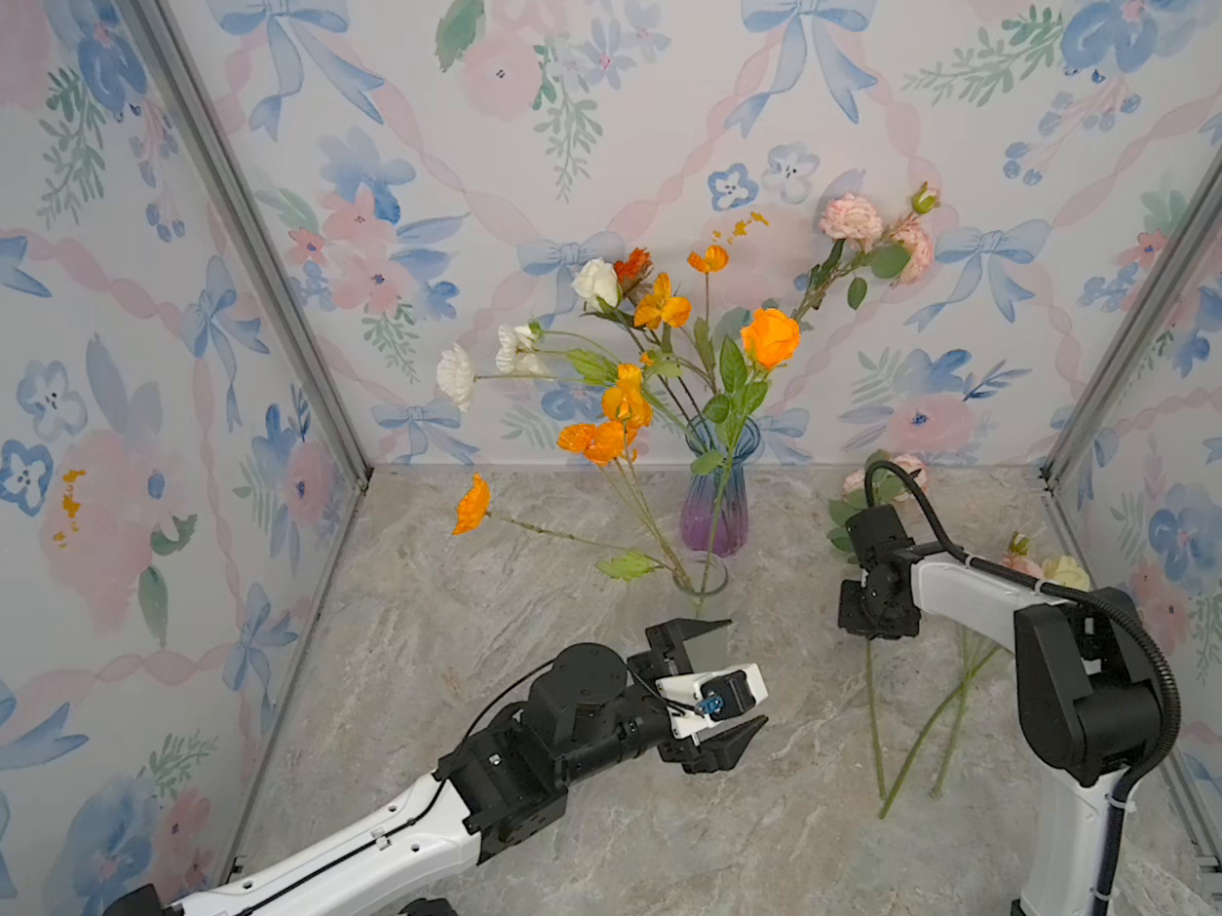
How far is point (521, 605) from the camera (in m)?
1.064
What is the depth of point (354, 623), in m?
1.045
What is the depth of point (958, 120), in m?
0.850
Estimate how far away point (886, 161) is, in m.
0.888
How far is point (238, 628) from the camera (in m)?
0.926
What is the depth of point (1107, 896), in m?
0.615
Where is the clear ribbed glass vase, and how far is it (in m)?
(702, 574), 0.877 m
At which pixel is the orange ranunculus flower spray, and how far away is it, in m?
(604, 442), 0.717 m
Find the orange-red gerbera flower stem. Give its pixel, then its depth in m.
(630, 272), 0.877 m
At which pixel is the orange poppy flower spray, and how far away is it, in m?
(658, 310), 0.875 m
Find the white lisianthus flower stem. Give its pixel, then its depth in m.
(523, 349), 0.814 m
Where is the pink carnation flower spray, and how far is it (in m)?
(897, 248), 0.931 m
